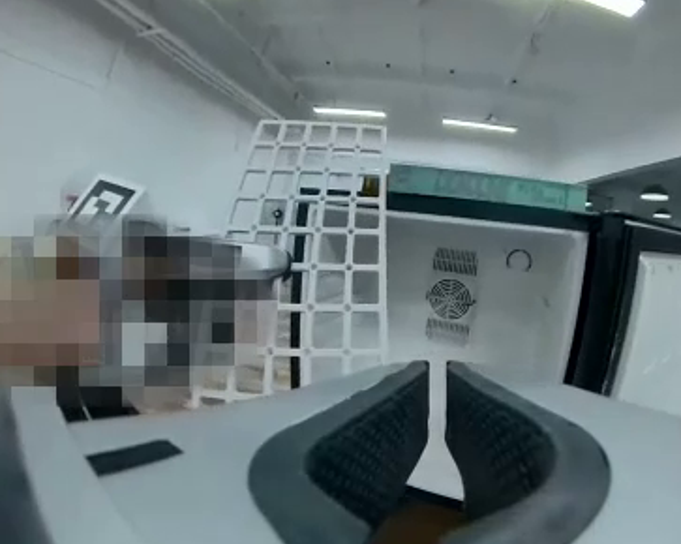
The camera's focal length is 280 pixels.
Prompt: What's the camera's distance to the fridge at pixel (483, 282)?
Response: The distance between the camera and the fridge at pixel (483, 282) comes out to 0.48 m.

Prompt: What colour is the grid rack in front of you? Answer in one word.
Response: White

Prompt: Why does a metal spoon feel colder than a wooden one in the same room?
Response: Metal conducts heat away from your hand faster than wood does.

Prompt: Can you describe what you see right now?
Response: I see an open, empty fridge with a white grid rack in front of it, my gripper at the bottom, and a blurred-out area on the left, in a white room with ceiling lights.

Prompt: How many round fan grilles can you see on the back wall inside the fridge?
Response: Just one.

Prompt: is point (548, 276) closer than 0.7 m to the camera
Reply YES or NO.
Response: YES.

